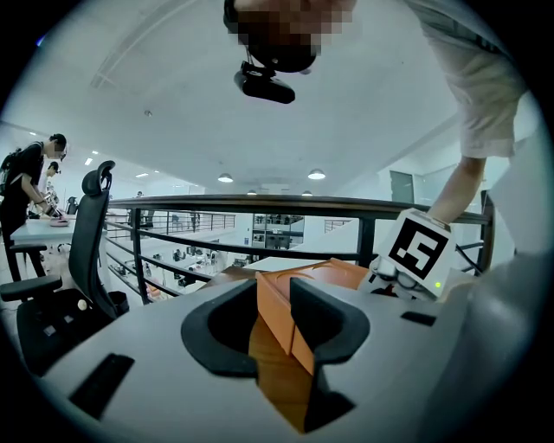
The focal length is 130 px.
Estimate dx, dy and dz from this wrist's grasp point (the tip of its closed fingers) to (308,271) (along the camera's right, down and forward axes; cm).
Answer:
(6.6, 6.6, 17.7)

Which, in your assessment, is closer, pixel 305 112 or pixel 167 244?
pixel 305 112

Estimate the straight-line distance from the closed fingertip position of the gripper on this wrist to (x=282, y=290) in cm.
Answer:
13.2

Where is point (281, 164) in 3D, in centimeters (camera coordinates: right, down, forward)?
(17.1, -192.9, 432.9)

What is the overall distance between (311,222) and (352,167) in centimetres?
366.6

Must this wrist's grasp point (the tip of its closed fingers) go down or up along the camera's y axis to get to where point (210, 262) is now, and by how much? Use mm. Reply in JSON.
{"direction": "down", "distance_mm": 1692}

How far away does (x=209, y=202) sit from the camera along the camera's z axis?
503mm

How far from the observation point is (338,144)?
3.117 m

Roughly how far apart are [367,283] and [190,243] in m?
0.677

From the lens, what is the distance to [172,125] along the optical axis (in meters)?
2.100

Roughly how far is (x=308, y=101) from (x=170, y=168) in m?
3.718

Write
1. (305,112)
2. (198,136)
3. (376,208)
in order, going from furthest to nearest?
(198,136)
(305,112)
(376,208)

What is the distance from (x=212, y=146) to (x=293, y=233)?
529.0cm

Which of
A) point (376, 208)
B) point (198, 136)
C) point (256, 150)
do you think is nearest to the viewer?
point (376, 208)

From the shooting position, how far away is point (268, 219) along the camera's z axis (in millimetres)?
6944

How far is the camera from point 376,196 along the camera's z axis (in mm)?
2731

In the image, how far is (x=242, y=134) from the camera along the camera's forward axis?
2.885 metres

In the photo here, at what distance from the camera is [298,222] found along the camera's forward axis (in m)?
6.777

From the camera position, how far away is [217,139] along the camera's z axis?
9.766ft

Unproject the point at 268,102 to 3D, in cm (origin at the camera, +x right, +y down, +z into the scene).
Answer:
(-15.6, -228.1, 201.2)

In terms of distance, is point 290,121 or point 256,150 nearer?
point 290,121

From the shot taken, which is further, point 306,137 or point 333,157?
point 333,157

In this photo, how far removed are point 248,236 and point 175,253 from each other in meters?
3.566

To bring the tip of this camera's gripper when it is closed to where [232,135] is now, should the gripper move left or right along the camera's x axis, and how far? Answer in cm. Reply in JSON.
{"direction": "left", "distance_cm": 113.8}

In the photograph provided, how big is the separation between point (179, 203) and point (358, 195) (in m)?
4.298

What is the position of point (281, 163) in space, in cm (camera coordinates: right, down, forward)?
(16.7, -194.1, 421.2)

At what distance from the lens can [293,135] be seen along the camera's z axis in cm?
293.3
